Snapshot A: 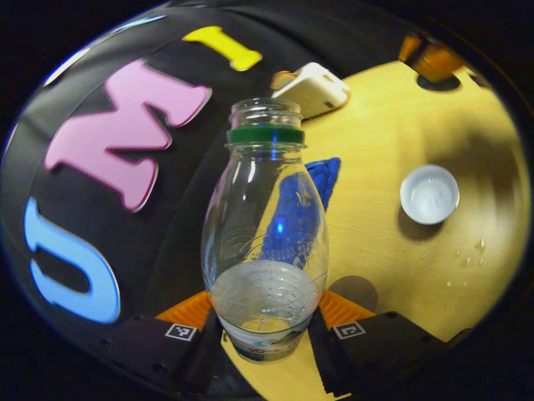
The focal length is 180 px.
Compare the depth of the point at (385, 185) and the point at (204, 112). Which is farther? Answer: The point at (204, 112)
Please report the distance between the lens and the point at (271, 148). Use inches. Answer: Roughly 3.0 inches
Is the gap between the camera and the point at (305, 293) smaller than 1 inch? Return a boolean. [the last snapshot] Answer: False
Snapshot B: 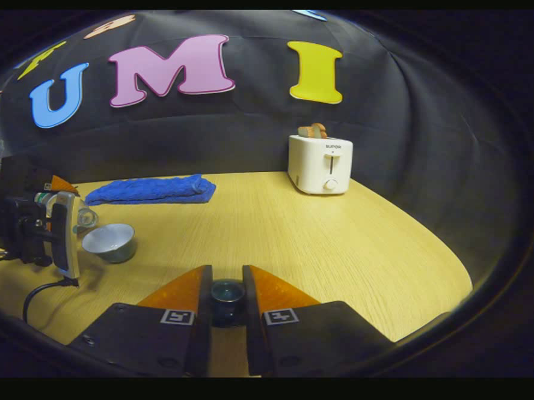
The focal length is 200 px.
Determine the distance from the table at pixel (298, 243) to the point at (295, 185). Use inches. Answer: Roughly 11.0 inches
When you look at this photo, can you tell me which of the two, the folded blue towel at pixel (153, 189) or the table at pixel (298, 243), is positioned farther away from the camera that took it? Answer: The folded blue towel
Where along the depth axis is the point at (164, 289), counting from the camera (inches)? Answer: Roughly 3.6 inches
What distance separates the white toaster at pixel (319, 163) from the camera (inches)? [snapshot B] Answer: Roughly 17.3 inches
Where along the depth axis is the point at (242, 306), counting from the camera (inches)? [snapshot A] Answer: Roughly 3.0 inches
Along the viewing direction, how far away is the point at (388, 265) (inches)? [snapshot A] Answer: Roughly 7.1 inches
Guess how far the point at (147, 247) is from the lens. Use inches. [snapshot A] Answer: Roughly 11.1 inches
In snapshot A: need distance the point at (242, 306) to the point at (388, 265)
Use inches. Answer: Roughly 8.1 inches
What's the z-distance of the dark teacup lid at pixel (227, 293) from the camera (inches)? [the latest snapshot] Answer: Roughly 4.2 inches
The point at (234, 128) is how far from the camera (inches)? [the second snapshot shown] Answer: Roughly 21.4 inches
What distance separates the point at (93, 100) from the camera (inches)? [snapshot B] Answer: Roughly 13.3 inches
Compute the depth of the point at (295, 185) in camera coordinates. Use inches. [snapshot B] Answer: Roughly 21.8 inches
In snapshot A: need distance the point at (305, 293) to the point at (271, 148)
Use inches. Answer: Roughly 3.2 inches
